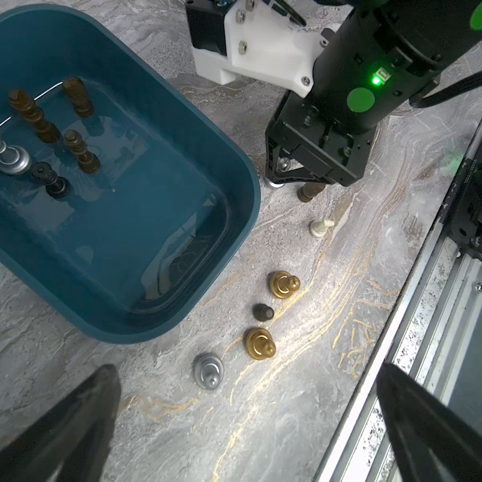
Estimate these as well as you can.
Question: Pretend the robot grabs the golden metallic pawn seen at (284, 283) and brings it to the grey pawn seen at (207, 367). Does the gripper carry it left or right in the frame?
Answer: left

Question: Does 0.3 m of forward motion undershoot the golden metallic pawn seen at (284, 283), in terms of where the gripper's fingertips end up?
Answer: no

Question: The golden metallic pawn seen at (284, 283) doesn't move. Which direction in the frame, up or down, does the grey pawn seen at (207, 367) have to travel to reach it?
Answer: up

